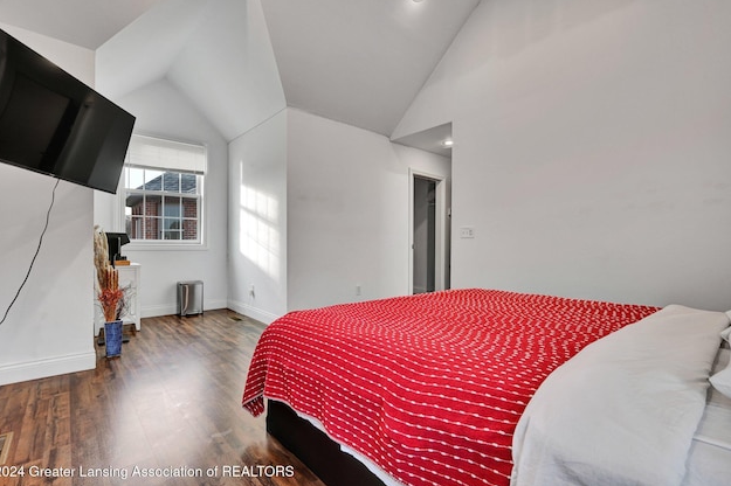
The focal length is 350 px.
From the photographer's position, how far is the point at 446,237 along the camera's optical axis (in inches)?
211

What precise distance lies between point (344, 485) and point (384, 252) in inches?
136

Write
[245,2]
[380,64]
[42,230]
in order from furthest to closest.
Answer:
[380,64] > [245,2] > [42,230]

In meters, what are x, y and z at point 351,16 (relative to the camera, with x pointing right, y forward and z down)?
(-0.13, 3.31, -2.13)

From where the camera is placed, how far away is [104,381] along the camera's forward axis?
2457 millimetres

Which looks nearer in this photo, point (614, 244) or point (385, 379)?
point (385, 379)

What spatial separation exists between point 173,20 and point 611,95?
3.94m

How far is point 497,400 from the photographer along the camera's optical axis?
0.83 metres

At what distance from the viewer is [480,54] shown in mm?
3649

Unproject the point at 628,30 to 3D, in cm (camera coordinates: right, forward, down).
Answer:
(204, 272, -164)

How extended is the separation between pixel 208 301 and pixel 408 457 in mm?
4716

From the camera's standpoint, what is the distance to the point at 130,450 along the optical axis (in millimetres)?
1650

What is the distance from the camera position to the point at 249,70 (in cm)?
379

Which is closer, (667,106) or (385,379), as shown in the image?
(385,379)

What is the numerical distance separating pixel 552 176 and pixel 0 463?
394 centimetres

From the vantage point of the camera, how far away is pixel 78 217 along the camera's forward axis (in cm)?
264

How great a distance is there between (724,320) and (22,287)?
3.88m

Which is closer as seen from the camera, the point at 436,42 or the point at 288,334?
the point at 288,334

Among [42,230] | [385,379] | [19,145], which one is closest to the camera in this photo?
[385,379]

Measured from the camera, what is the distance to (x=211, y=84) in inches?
173

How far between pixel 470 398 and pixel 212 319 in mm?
4204

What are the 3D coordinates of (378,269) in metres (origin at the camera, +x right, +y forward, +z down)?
(0.17, 4.58, 0.35)

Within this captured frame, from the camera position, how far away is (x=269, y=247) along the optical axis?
13.5 ft
